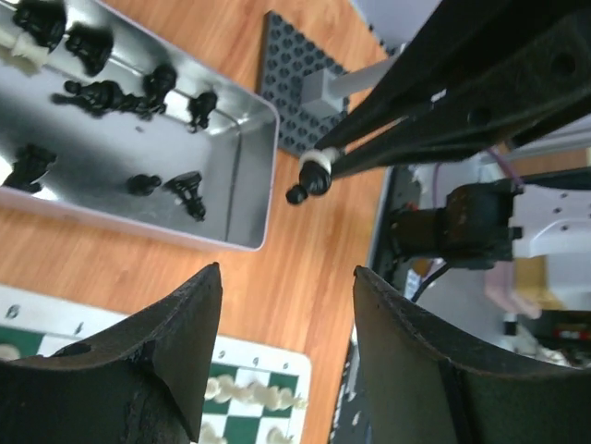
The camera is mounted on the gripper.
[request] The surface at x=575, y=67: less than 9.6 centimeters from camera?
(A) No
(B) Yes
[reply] (A)
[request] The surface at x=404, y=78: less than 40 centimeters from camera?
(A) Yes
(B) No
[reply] (A)
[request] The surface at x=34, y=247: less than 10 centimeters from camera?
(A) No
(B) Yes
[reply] (A)
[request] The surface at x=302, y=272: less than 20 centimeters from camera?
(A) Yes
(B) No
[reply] (B)
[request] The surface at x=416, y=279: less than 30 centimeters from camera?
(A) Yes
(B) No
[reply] (B)
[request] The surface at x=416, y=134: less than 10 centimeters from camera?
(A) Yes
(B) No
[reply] (B)
